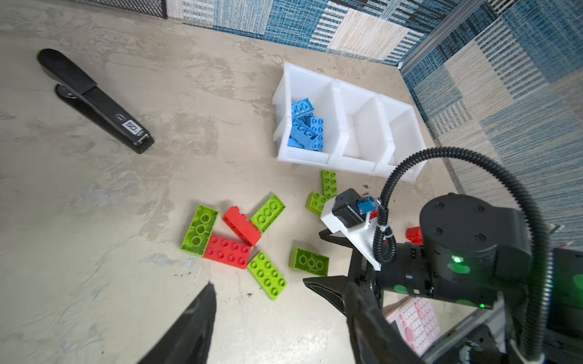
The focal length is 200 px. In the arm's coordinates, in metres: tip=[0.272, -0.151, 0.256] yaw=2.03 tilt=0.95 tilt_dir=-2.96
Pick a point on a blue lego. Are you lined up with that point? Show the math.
Blue lego: at (367, 203)
Spot straight below the gripper: (218, 283)
Offset right in the picture ≈ 0.132 m
Offset up in the picture ≈ 0.074 m
Picture right, in the arm's axes = (cos(yaw), sin(yaw)) = (cos(2.03), sin(2.03)) = (-0.443, 0.896)
Picture up, in the arm's axes = (-sin(yaw), cos(yaw)) = (-0.896, -0.443)
Move = offset right × picture right + offset up × picture up = 0.132 × (-0.443, 0.896) + 0.074 × (-0.896, -0.443) = (-0.125, 0.085) m
New position = tip + move = (0.272, -0.151) + (-0.125, 0.085) = (0.147, -0.066) m
Length of the move = √((-0.125)² + 0.085²) = 0.151 m
Lined up (within 0.02 m)? 0.151 ≥ 0.02, so no
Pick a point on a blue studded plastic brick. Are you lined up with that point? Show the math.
Blue studded plastic brick: at (302, 108)
Spot straight below the gripper: (218, 283)
Offset right in the picture ≈ 0.132 m
Offset up in the picture ≈ 0.312 m
Picture right, in the arm's axes = (cos(yaw), sin(yaw)) = (cos(2.03), sin(2.03)) = (-0.443, 0.896)
Picture up, in the arm's axes = (-sin(yaw), cos(yaw)) = (-0.896, -0.443)
Move = offset right × picture right + offset up × picture up = 0.132 × (-0.443, 0.896) + 0.312 × (-0.896, -0.443) = (-0.338, -0.020) m
New position = tip + move = (0.272, -0.151) + (-0.338, -0.020) = (-0.066, -0.171) m
Length of the move = √((-0.338)² + (-0.020)²) = 0.339 m
Lined up (within 0.02 m)? 0.339 ≥ 0.02, so no
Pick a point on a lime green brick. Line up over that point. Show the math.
Lime green brick: at (266, 273)
Spot straight below the gripper: (218, 283)
Offset right in the picture ≈ 0.066 m
Offset up in the picture ≈ 0.012 m
Picture right, in the arm's axes = (cos(yaw), sin(yaw)) = (cos(2.03), sin(2.03)) = (-0.443, 0.896)
Picture up, in the arm's axes = (-sin(yaw), cos(yaw)) = (-0.896, -0.443)
Move = offset right × picture right + offset up × picture up = 0.066 × (-0.443, 0.896) + 0.012 × (-0.896, -0.443) = (-0.040, 0.054) m
New position = tip + move = (0.272, -0.151) + (-0.040, 0.054) = (0.232, -0.097) m
Length of the move = √((-0.040)² + 0.054²) = 0.067 m
Lined up to begin with (within 0.02 m)? 0.067 ≥ 0.02, so no
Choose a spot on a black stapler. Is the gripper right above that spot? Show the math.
Black stapler: at (80, 92)
Spot straight below the gripper: (218, 283)
Offset right in the picture ≈ -0.208 m
Offset up in the picture ≈ 0.215 m
Picture right, in the arm's axes = (cos(yaw), sin(yaw)) = (cos(2.03), sin(2.03)) = (-0.443, 0.896)
Picture up, in the arm's axes = (-sin(yaw), cos(yaw)) = (-0.896, -0.443)
Move = offset right × picture right + offset up × picture up = -0.208 × (-0.443, 0.896) + 0.215 × (-0.896, -0.443) = (-0.100, -0.282) m
New position = tip + move = (0.272, -0.151) + (-0.100, -0.282) = (0.172, -0.433) m
Length of the move = √((-0.100)² + (-0.282)²) = 0.299 m
Lined up (within 0.02 m)? 0.299 ≥ 0.02, so no
